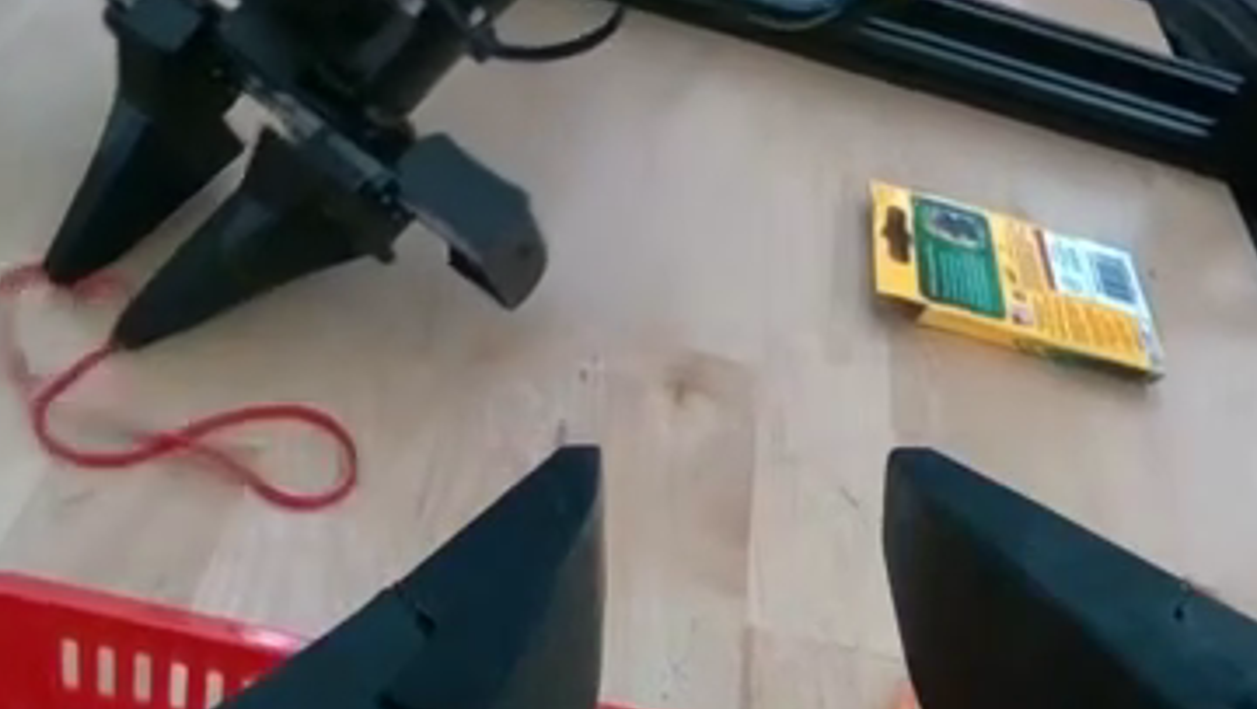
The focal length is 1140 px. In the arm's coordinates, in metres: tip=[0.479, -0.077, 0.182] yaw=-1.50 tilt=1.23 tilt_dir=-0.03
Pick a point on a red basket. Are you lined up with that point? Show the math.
Red basket: at (43, 654)
Where the gripper would land if lowered straight down: below the picture
Gap right in the picture ~ -0.092 m
Gap up in the picture ~ 0.045 m
Picture right, in the arm's axes = (cos(yaw), sin(yaw)) = (cos(-1.50), sin(-1.50)) = (0.071, -0.997)
Picture up, in the arm's axes = (-sin(yaw), cos(yaw)) = (0.997, 0.071)
Move = gap right * picture right + gap up * picture up = -0.092 * (0.071, -0.997) + 0.045 * (0.997, 0.071) = (0.038, 0.095) m
Target = tip + move = (0.479, -0.077) + (0.038, 0.095) = (0.517, 0.018) m
Length of the move = sqrt(0.038**2 + 0.095**2) = 0.102 m
Lined up (within 0.02 m)? 0.102 >= 0.02, so no
